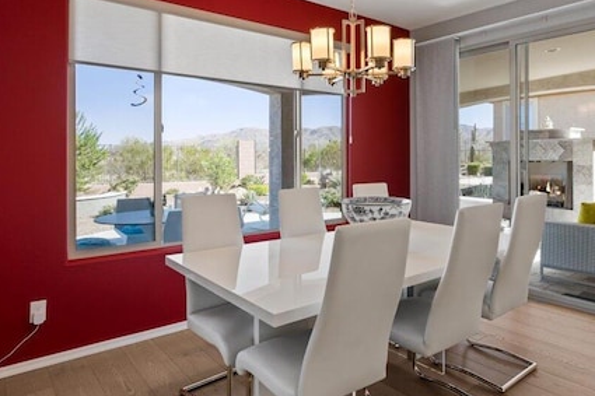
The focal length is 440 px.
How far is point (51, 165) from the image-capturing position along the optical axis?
2.87 meters

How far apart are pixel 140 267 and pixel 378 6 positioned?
3.02 metres

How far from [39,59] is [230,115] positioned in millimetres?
1334

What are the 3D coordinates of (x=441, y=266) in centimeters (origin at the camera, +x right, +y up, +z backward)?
(68, -32, -206)

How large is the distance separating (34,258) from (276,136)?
1.96 m

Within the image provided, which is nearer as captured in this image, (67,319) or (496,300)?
(496,300)

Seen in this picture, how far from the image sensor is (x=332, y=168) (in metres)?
4.34

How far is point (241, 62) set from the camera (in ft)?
11.7

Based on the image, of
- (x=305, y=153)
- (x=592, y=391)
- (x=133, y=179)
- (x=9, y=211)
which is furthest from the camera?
(x=305, y=153)

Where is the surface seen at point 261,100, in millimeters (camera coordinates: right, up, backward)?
(-305, 856, -3819)

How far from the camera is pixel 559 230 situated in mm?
3579

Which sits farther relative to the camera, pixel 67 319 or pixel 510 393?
pixel 67 319

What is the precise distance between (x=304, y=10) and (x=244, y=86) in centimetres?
93

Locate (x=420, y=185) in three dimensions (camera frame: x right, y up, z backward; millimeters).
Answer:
(1343, 142, -4674)

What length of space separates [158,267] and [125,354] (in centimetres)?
57

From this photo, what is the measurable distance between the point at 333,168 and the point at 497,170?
5.18ft

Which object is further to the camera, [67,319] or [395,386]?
[67,319]

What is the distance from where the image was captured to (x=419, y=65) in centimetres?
456

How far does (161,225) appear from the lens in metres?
3.41

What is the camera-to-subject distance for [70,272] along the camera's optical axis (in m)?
2.99

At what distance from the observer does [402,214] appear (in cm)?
247

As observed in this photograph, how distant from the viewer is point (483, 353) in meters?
2.76

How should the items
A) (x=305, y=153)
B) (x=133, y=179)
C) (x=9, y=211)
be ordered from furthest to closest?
(x=305, y=153)
(x=133, y=179)
(x=9, y=211)
